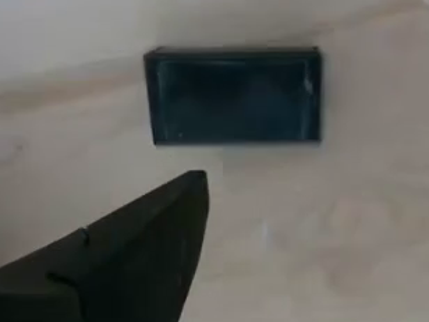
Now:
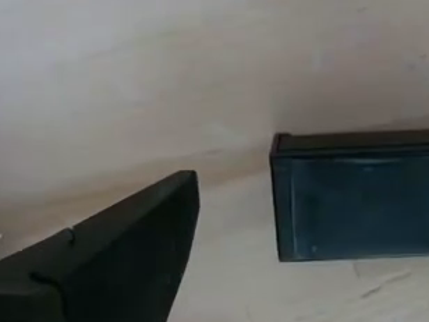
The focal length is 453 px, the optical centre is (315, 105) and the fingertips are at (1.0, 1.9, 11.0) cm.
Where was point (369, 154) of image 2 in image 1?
[224, 59]
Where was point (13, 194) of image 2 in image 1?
out of view
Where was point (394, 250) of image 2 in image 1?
[245, 136]
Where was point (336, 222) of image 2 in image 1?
[197, 112]
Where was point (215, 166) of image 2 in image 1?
[100, 75]
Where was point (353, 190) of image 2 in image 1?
[211, 86]
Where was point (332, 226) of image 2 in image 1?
[195, 116]
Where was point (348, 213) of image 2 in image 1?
[207, 106]
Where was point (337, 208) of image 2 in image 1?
[197, 101]
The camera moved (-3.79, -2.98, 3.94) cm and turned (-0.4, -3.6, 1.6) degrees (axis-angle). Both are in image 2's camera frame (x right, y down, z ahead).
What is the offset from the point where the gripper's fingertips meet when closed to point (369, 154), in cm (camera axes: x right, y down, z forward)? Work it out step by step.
In image 1: (224, 59)
Lens distortion: small
Corrected for the turn = (224, 59) rotated by (0.4, 3.6, -1.6) degrees = (252, 58)
Parallax in x = 252 - 369 = -117 px
Pixels from centre = 252 - 315 = -63 px
Depth = (focal length * move right - pixels from centre * move ahead) / parallax = (453 * (-3.79) - (-63) * 3.94) / (-117) = (-1716.87 - (-248.22)) / (-117) = -1468.65 / (-117) = 12.6 cm
Right of the camera = (x - centre x) * depth / focal length = (369 - 315) * 12.6 / 453 = 1.5 cm
Down from the camera = (y - centre y) * depth / focal length = (154 - 105) * 12.6 / 453 = 1.4 cm
From the fingertips = (right, down, depth) - fingertips = (1.5, 1.4, 12.6) - (1.0, 1.9, 11.0) = (0.5, -0.5, 1.6) cm
Between the fingers? no
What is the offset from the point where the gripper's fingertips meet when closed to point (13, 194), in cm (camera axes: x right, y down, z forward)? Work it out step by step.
In image 1: out of view, so can't triangulate
Estimated depth ~ 14.1 cm
Right of the camera = (x - centre x) * depth / focal length = (13 - 315) * 14.1 / 453 = -9.4 cm
Down from the camera = (y - centre y) * depth / focal length = (194 - 105) * 14.1 / 453 = 2.8 cm
From the fingertips = (right, down, depth) - fingertips = (-9.4, 2.8, 14.1) - (1.0, 1.9, 11.0) = (-10.4, 0.9, 3.1) cm
Between the fingers? no
